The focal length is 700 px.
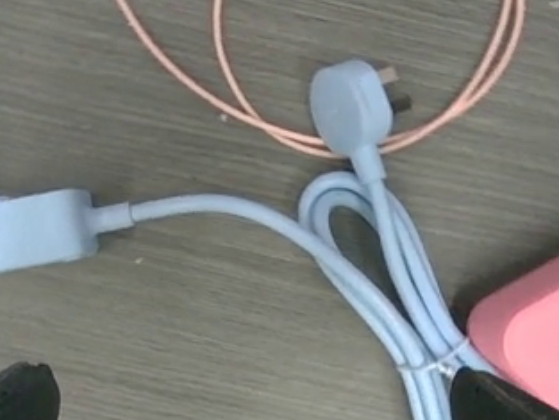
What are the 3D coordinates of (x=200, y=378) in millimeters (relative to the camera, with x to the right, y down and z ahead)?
(-35, 76, 310)

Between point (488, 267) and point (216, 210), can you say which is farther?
point (488, 267)

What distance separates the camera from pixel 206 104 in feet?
1.022

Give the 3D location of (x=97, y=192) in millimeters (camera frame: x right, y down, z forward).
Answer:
(-80, -7, 310)

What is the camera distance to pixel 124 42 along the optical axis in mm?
311

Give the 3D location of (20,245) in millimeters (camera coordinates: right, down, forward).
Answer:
(-98, 14, 265)

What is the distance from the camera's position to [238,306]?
1.020ft

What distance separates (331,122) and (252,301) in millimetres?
85

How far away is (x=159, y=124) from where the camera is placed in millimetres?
311

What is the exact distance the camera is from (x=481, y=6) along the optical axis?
31.5 cm

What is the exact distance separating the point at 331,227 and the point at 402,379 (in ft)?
0.249

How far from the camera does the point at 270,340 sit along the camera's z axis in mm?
311

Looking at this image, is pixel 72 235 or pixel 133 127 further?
pixel 133 127

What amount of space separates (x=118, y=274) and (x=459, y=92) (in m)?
0.169

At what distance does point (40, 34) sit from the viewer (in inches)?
12.21

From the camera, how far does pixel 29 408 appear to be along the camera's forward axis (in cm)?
12.8

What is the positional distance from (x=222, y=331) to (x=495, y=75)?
16.3cm

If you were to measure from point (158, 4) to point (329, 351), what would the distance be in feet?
0.551

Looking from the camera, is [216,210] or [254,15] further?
[254,15]

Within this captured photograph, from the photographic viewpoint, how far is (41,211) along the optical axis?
0.872 ft
